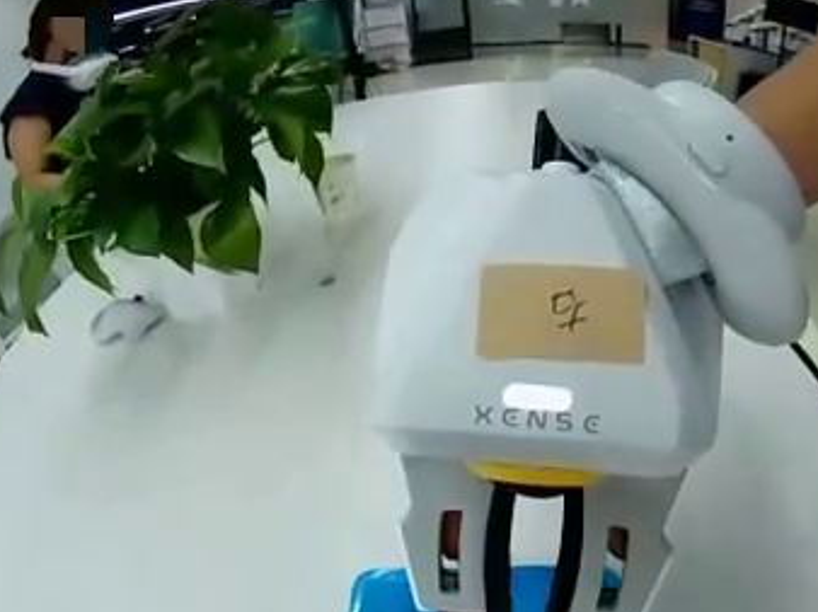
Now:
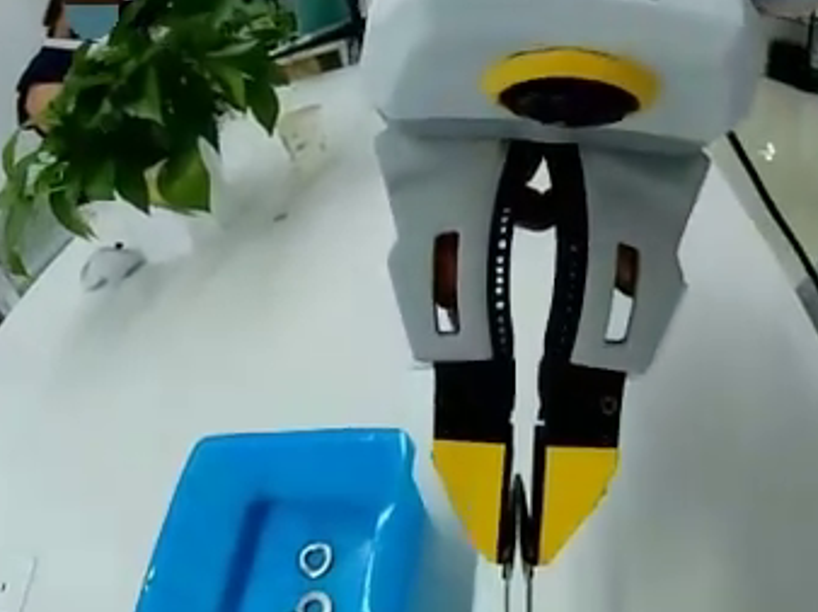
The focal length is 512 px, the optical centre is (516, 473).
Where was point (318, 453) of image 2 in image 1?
hidden
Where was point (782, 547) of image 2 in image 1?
out of view
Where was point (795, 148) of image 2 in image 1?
hidden
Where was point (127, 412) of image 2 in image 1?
[193, 501]
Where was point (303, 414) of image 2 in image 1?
hidden
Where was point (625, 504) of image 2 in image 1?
[755, 594]
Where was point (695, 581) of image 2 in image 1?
out of view
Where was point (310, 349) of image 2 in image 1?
hidden
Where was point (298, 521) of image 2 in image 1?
out of view
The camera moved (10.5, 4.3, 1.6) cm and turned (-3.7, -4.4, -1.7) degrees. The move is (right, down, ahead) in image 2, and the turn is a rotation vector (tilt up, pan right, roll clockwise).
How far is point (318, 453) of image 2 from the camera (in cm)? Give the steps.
Match in image 1: hidden, so can't triangulate
Depth: about 22.5 cm
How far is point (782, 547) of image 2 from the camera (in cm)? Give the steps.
Match in image 1: out of view, so can't triangulate
Depth: about 22.4 cm
